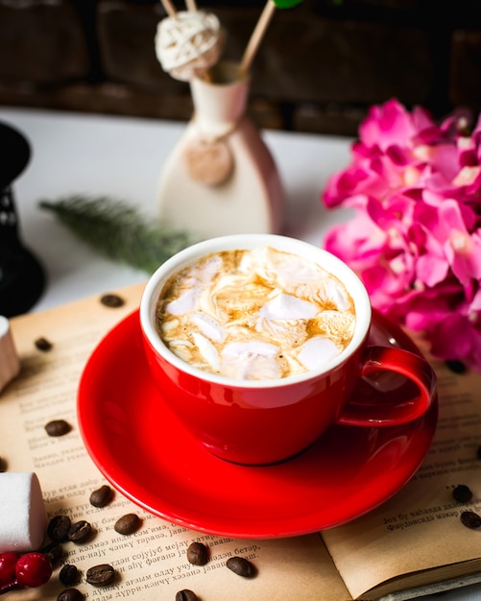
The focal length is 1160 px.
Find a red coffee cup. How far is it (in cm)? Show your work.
Location: (284, 398)
Opposite edges: (146, 355), (434, 396)
Apparent size = sqrt((434 - 146)**2 + (396 - 355)**2) = 291 px
True size ~ 12.4 cm
Distance from the camera = focal length * true size / apparent size = 1160 * 12.4 / 291 = 49.4 cm
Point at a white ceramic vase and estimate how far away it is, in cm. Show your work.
Location: (220, 166)
Opposite edges: (220, 62), (222, 233)
Apparent size = sqrt((222 - 220)**2 + (233 - 62)**2) = 171 px
True size ~ 9.7 cm
Distance from the camera = focal length * true size / apparent size = 1160 * 9.7 / 171 = 65.8 cm
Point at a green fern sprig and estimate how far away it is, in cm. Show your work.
Location: (118, 229)
Opposite edges: (41, 201), (178, 251)
Apparent size = sqrt((178 - 41)**2 + (251 - 201)**2) = 146 px
True size ~ 8.5 cm
Distance from the camera = focal length * true size / apparent size = 1160 * 8.5 / 146 = 67.5 cm
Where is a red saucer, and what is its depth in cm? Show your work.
Location: (222, 484)
Opposite edges: (81, 426), (403, 484)
Apparent size = sqrt((403 - 81)**2 + (484 - 426)**2) = 327 px
True size ~ 14.5 cm
Distance from the camera = focal length * true size / apparent size = 1160 * 14.5 / 327 = 51.4 cm
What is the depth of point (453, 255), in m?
0.56
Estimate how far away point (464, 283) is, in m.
0.56
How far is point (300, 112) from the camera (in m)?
0.81
